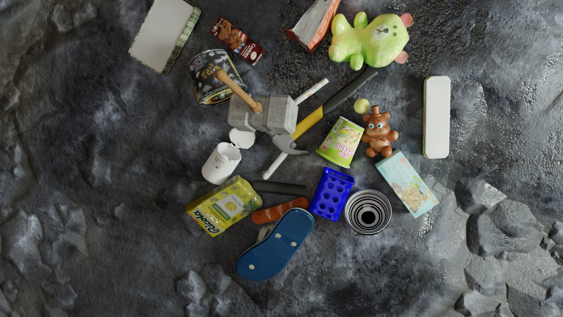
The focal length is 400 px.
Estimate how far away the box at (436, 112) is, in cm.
102.4
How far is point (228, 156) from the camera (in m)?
1.05
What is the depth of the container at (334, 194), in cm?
106.6
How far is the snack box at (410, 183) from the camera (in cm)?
105.2
